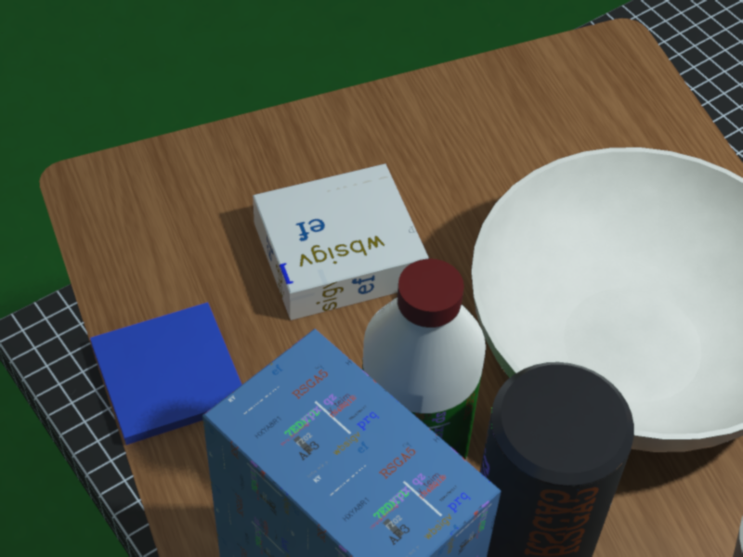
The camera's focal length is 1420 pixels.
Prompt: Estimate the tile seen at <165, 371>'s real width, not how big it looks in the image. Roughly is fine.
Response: 3 in

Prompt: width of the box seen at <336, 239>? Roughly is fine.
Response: 3 in

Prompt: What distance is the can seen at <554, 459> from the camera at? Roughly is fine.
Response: 25 in

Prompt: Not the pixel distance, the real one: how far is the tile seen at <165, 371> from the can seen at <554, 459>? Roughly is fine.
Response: 10 in

